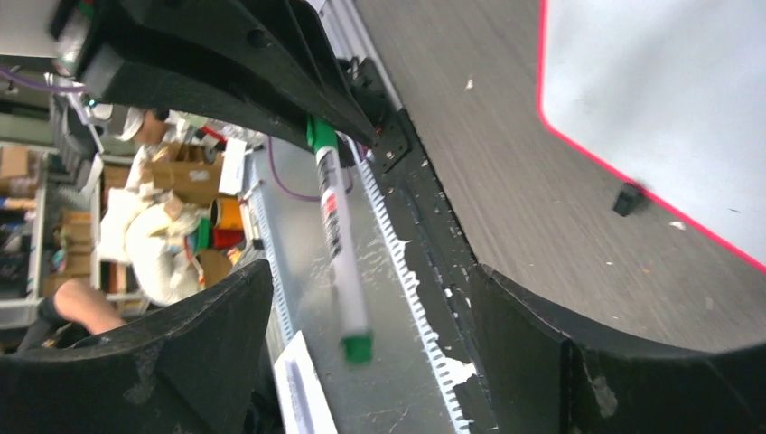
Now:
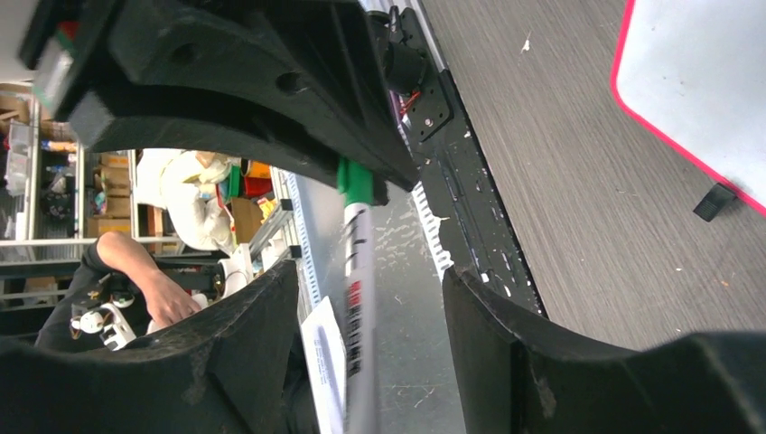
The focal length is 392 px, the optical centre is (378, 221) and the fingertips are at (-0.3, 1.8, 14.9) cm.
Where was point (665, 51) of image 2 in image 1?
[573, 79]
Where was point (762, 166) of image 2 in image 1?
[657, 167]
